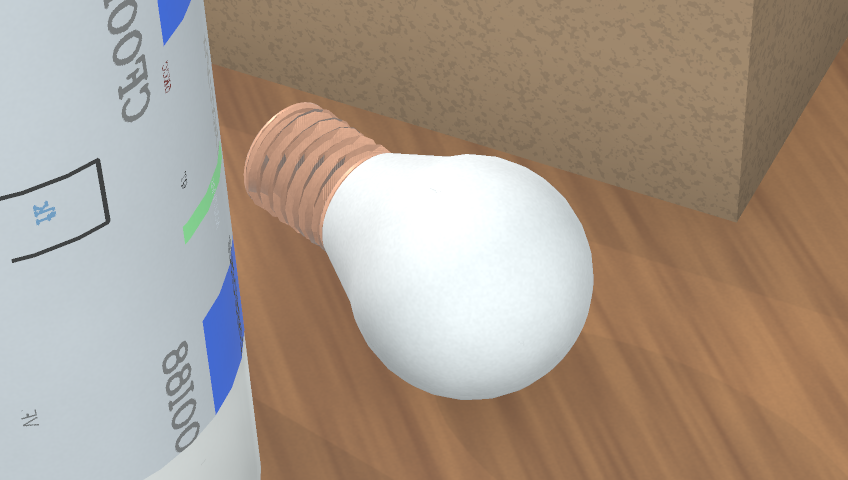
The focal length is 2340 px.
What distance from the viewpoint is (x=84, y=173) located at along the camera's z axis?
0.369 m

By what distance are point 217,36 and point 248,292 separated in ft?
0.264

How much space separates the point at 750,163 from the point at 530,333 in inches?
3.43

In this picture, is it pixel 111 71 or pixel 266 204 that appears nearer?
pixel 111 71

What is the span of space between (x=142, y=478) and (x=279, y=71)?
0.541 feet

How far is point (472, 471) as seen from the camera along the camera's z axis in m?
0.472

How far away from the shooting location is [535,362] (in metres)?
0.463

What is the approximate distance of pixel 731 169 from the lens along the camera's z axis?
51.3 centimetres

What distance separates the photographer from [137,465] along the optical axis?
41.7 cm

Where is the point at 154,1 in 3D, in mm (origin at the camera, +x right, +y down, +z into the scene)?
(-42, -37, 365)

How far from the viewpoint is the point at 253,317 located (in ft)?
1.660

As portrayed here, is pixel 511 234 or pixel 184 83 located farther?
pixel 511 234

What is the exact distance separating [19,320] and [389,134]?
0.181m

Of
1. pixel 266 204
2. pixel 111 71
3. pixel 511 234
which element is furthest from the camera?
pixel 266 204

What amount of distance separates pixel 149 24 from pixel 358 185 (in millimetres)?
118

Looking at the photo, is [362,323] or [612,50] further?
[612,50]

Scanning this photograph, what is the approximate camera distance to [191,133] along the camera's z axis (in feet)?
1.281

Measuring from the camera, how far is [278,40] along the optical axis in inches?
21.82

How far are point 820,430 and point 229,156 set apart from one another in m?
0.155

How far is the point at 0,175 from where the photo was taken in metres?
0.361

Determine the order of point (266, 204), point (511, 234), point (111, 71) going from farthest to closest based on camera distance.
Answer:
point (266, 204) → point (511, 234) → point (111, 71)

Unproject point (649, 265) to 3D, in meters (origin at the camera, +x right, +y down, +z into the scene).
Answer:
(0.049, 0.006, 0.513)

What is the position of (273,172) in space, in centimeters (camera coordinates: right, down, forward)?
(-3.2, -1.4, 49.5)
